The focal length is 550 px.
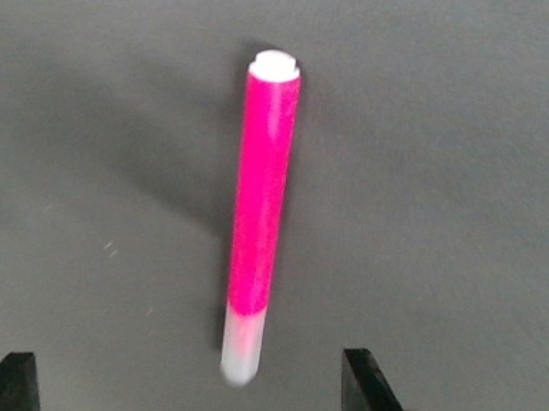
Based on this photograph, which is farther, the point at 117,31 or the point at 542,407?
the point at 542,407

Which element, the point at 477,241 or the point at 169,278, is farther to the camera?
the point at 169,278

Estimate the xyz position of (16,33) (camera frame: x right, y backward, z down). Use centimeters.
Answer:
(-8.5, -17.3, -5.7)

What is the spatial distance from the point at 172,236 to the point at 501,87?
122 millimetres

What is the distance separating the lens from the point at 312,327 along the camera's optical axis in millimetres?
221

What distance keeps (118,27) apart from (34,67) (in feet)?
0.113

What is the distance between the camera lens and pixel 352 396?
141mm

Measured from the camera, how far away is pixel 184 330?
23.0cm

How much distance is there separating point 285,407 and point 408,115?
5.56 inches

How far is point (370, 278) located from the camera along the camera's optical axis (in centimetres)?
20.6

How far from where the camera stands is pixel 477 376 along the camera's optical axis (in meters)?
0.224

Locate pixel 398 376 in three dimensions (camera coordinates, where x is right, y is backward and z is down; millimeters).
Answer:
(49, -229, 68)

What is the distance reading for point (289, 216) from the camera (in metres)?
0.197

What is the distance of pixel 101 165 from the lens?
0.638ft

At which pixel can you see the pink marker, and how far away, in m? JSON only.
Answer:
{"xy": [260, 214], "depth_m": 0.187}

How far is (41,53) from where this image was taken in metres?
0.175

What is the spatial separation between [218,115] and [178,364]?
0.387ft

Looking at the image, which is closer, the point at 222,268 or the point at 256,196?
the point at 256,196
